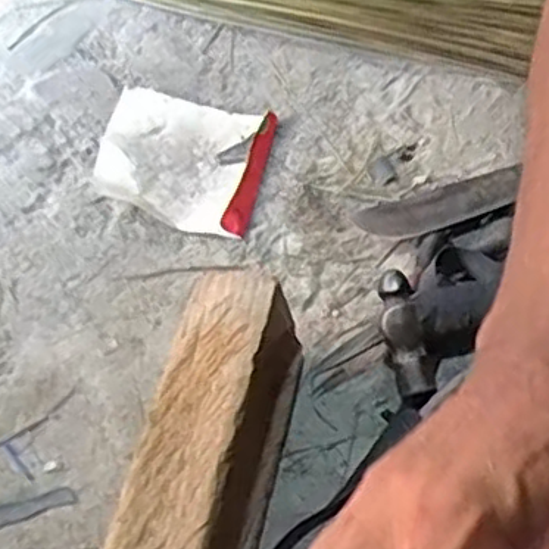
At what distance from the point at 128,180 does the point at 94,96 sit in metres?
0.109

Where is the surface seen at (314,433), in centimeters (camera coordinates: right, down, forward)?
(2.5, 10.0, 52.7)

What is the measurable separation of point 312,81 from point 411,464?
1.695 ft

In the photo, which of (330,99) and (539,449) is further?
(330,99)

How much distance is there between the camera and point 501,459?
25.0cm

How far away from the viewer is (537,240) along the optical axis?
1.001 feet

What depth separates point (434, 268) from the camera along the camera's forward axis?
55.5cm

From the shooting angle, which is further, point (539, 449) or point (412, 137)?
point (412, 137)

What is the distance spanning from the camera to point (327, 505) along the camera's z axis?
0.489 m

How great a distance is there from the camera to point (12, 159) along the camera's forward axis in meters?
0.692

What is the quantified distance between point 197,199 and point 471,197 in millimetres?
209

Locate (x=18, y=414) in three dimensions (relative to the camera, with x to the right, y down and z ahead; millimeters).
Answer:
(-170, 93, 562)

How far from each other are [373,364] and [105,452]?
0.181 m

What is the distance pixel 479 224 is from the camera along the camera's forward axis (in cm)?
59.5

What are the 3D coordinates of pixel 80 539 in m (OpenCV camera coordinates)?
(-0.116, 0.159, 0.501)

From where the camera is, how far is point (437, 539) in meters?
0.238

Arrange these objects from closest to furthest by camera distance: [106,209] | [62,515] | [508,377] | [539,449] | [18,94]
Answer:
1. [539,449]
2. [508,377]
3. [62,515]
4. [106,209]
5. [18,94]

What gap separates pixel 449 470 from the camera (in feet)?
0.826

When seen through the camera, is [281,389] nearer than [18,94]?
Yes

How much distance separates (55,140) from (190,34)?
16.3 centimetres

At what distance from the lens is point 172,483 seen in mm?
429

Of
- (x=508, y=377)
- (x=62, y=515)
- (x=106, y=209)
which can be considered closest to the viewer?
(x=508, y=377)

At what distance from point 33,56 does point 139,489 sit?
480mm
